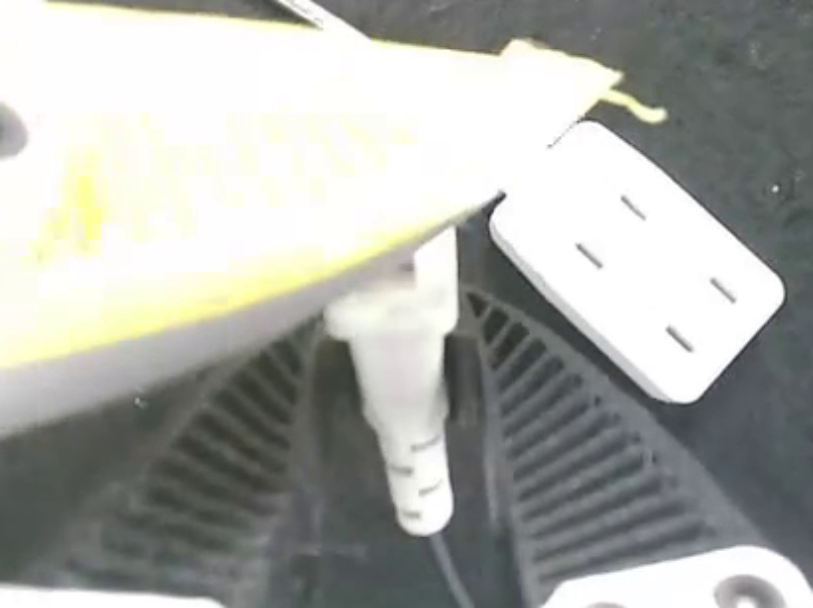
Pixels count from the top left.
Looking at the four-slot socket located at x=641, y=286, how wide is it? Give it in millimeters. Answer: 31
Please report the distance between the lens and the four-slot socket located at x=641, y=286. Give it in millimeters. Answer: 156
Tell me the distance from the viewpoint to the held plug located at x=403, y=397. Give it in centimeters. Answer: 11.4
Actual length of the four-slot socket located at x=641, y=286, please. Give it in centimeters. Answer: 4.6
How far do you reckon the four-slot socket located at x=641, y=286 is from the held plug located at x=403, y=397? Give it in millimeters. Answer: 58
